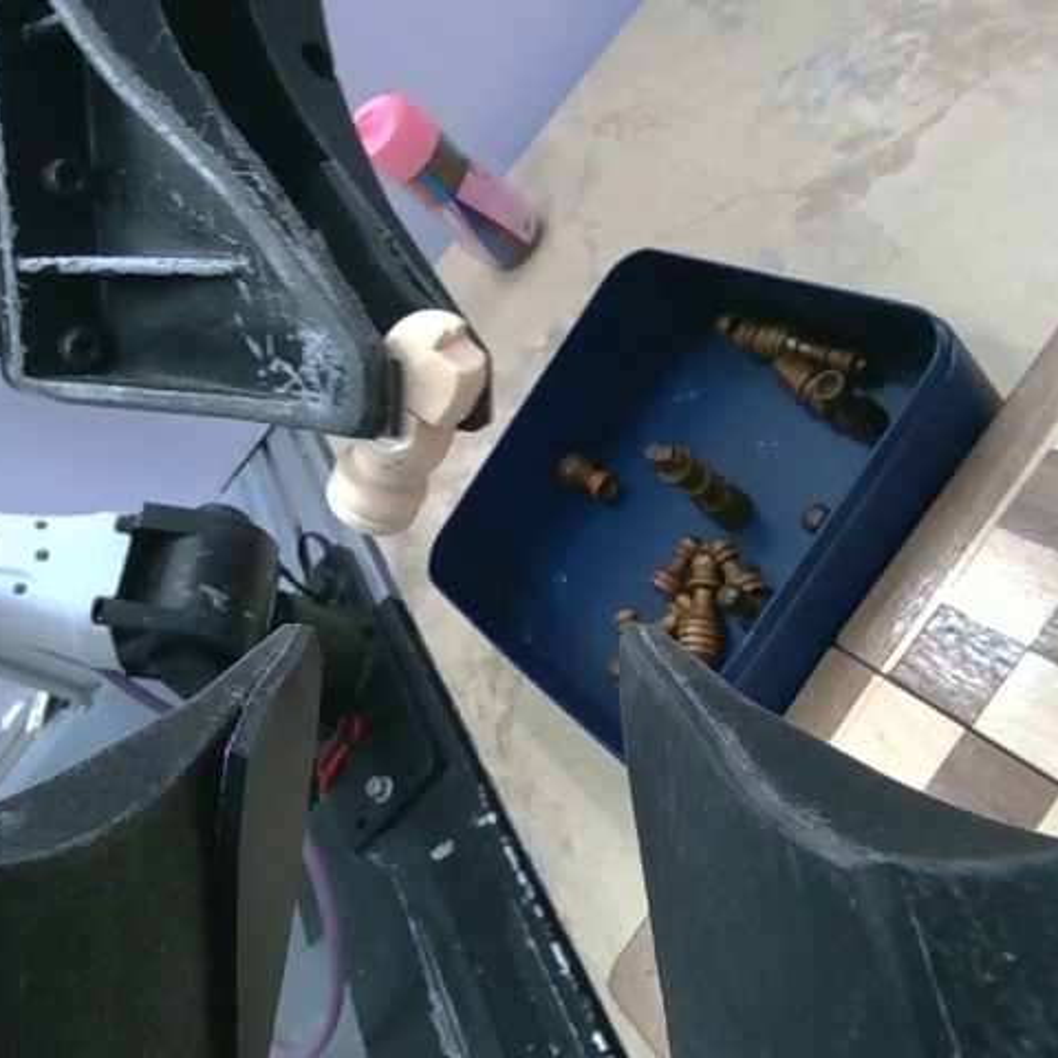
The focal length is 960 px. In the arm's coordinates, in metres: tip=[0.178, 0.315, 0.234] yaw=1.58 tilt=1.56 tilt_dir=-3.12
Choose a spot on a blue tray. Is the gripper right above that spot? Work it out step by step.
Blue tray: at (541, 560)
Where the gripper would land: (1004, 926)
Gap right in the image ≈ -0.156 m
Gap up in the image ≈ 0.207 m
Image right, in the arm's axes = (cos(yaw), sin(yaw)) = (cos(1.58), sin(1.58)) = (-0.009, 1.000)
Image up, in the arm's axes = (-sin(yaw), cos(yaw)) = (-1.000, -0.009)
Move = gap right × image right + gap up × image up = -0.156 × (-0.009, 1.000) + 0.207 × (-1.000, -0.009) = (-0.206, -0.158) m
Goal = tip + move = (0.178, 0.315) + (-0.206, -0.158) = (-0.028, 0.157) m
Length of the move = √((-0.206)² + (-0.158)²) = 0.260 m
Lined up (within 0.02 m)? 0.260 ≥ 0.02, so no
